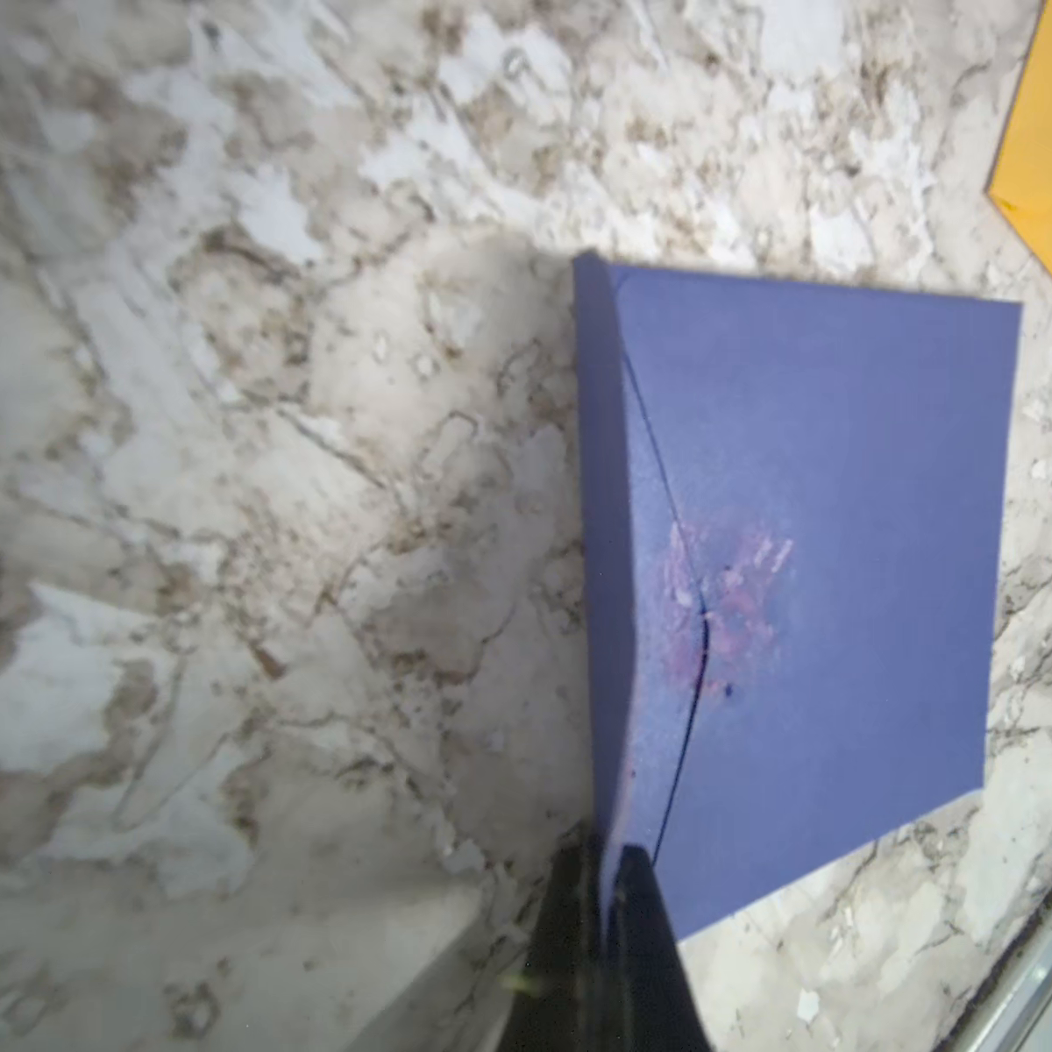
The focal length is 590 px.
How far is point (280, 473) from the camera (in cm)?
7.3
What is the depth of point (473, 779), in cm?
8.7
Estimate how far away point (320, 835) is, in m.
0.078
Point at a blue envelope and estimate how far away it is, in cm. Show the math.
Pixel: (794, 418)
Opposite edges: (747, 904), (797, 283)
Size in the image = sqrt((797 - 747)^2 + (904 - 283)^2) = 623 px
True size: about 9.9 cm
Depth = focal length * true size / size in the image = 590 * 9.9 / 623 = 9.4 cm
